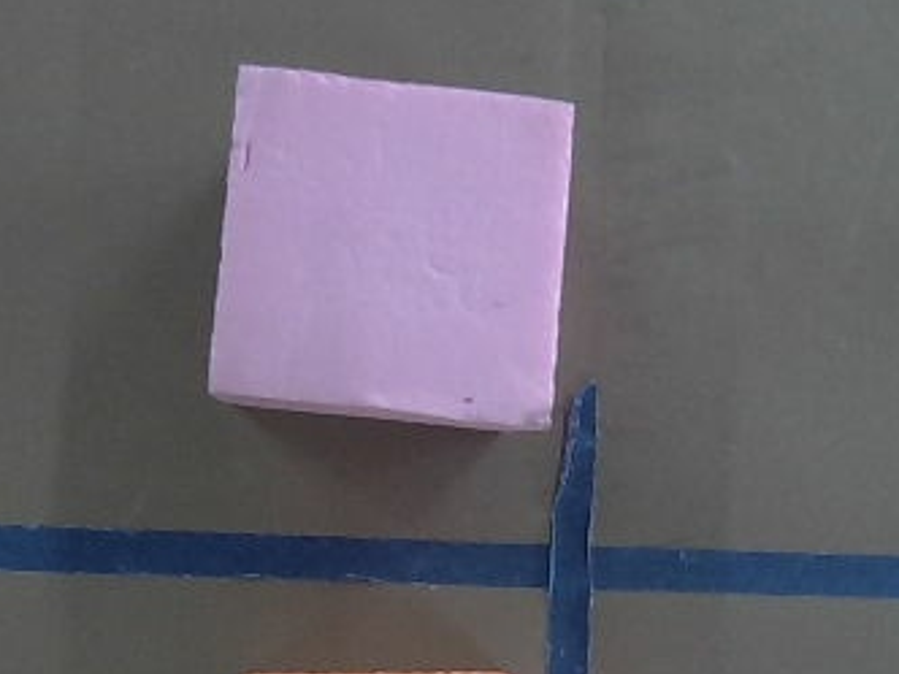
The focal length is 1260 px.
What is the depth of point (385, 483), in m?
0.281
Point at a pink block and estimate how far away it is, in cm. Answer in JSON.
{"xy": [393, 223], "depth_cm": 22.8}
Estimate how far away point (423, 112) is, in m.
0.231
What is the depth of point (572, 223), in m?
0.292
